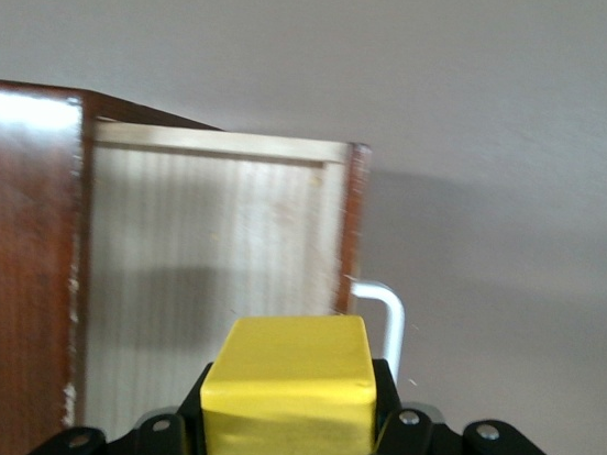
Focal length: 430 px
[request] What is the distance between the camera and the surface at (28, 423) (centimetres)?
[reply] 21.6 centimeters
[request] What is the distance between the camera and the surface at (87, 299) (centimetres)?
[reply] 21.4 centimeters
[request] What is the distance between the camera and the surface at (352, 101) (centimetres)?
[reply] 37.5 centimeters
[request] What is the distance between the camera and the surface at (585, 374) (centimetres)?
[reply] 38.2 centimeters
